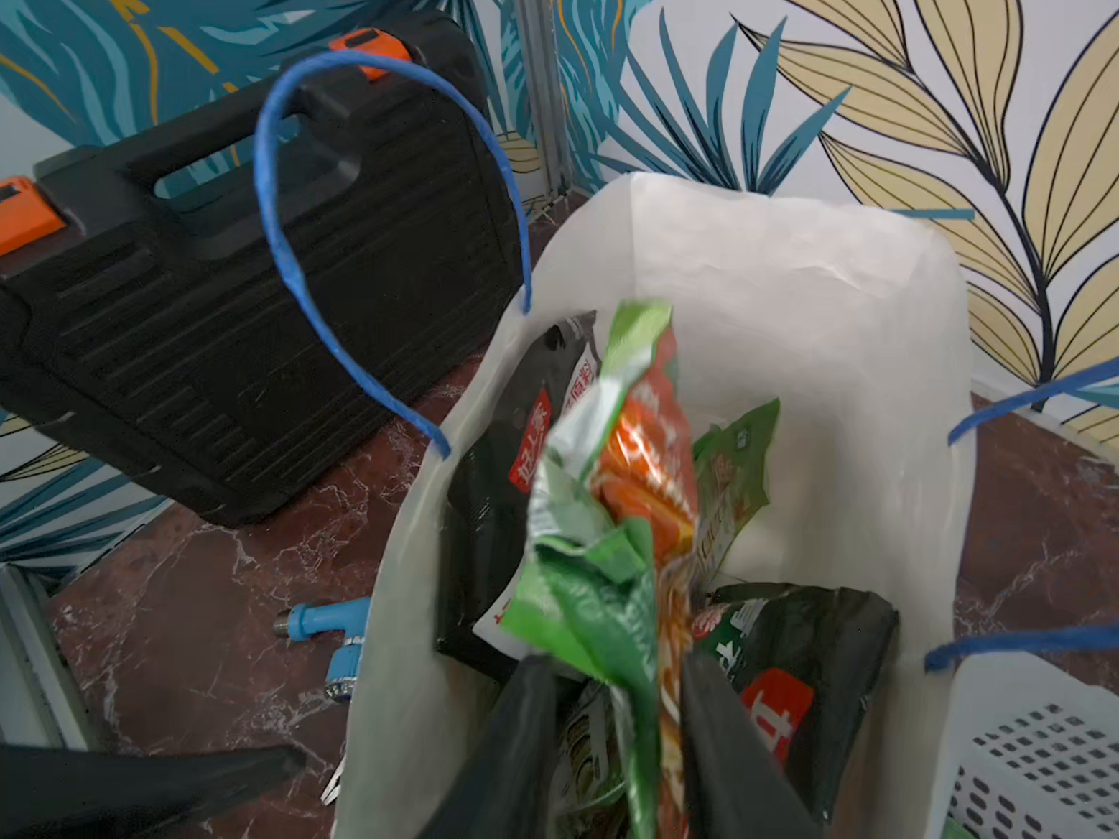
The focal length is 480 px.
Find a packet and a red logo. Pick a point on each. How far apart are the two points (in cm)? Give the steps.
Packet: at (797, 646), depth ≈ 18.3 cm
Red logo: at (534, 424), depth ≈ 23.2 cm
Offset across the image ≈ 13.2 cm
Depth offset = 23.2 - 18.3 = 4.9 cm
Straight-line distance = sqrt(offset across the image^2 + depth offset^2) = sqrt(13.2^2 + 4.9^2) = 14.1 cm
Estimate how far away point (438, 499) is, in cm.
18.9
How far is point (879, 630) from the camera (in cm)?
16.6
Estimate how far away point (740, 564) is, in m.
0.420
